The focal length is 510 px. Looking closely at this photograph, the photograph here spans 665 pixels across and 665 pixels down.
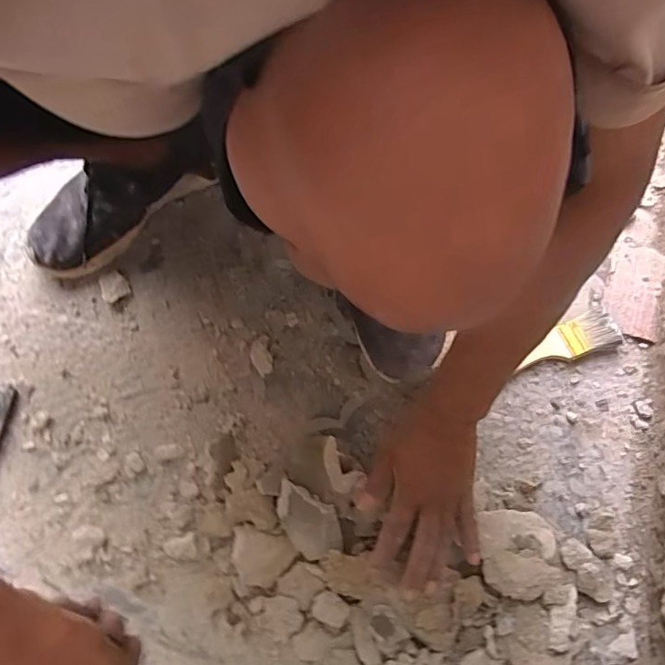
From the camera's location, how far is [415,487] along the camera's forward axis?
1.539 ft

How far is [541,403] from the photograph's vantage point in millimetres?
556

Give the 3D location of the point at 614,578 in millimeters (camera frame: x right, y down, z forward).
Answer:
(287, 252, 470)

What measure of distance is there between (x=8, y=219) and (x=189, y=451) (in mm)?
414

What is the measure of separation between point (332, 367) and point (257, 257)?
0.180m

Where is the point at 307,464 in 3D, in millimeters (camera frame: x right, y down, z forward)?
(-25, 146, 541)

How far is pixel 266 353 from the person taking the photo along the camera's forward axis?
0.613m

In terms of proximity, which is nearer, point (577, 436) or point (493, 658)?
point (493, 658)

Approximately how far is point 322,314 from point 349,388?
0.100m

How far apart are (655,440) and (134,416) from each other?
1.926 ft

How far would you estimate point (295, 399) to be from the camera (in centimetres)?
59.4

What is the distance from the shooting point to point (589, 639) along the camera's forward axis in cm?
45.3

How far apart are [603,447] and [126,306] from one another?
1.924 ft

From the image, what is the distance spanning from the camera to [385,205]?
206 millimetres

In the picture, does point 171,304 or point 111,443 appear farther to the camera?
point 171,304

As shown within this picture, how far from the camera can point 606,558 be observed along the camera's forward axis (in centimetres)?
47.6

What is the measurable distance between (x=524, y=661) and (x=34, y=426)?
1.917 ft

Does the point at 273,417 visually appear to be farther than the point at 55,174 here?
No

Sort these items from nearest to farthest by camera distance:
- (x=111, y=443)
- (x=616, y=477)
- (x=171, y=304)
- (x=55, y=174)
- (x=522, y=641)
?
1. (x=522, y=641)
2. (x=616, y=477)
3. (x=111, y=443)
4. (x=171, y=304)
5. (x=55, y=174)

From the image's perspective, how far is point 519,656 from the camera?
1.442 feet

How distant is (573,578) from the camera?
0.464 m

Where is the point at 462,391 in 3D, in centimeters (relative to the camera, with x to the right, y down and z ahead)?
(11.8, 5.6, 44.7)

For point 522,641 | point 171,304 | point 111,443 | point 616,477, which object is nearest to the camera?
point 522,641
